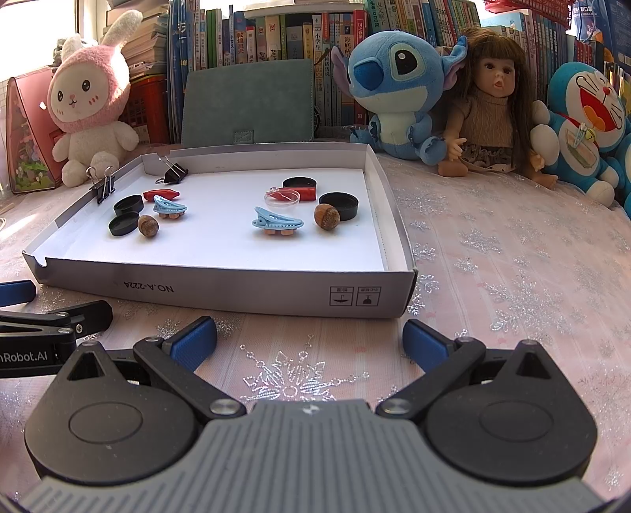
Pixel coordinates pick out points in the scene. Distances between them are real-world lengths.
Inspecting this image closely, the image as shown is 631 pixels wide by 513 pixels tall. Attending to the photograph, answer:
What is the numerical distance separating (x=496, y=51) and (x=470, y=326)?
0.366m

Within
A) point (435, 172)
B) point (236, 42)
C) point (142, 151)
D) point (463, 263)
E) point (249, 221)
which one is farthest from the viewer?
point (142, 151)

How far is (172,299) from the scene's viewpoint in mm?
161

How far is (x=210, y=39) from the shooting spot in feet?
1.303

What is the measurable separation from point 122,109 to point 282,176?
1.080ft

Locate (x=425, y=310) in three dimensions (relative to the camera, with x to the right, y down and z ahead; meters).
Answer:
(0.069, 0.036, 0.167)

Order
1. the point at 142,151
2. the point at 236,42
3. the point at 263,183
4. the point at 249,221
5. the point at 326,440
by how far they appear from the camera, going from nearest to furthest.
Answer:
the point at 326,440 < the point at 249,221 < the point at 263,183 < the point at 236,42 < the point at 142,151

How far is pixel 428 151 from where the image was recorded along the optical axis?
0.328 m

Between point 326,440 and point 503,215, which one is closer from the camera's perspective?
point 326,440

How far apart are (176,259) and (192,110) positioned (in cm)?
32.6

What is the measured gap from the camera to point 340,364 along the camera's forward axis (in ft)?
0.458

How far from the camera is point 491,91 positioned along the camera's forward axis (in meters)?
0.309

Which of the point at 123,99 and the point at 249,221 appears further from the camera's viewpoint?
the point at 123,99

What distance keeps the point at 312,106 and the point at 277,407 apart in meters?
0.431

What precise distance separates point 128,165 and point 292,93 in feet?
0.851

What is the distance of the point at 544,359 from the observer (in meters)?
0.064

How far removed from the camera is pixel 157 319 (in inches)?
6.26

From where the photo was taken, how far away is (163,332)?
152 millimetres

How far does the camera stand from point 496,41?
0.261 metres

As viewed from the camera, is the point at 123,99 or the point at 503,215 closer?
the point at 503,215

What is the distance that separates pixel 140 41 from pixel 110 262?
0.464m

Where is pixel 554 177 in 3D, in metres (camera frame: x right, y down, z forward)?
(0.370, -0.113, 0.324)

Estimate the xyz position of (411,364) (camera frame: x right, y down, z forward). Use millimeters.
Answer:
(51, 58, 137)
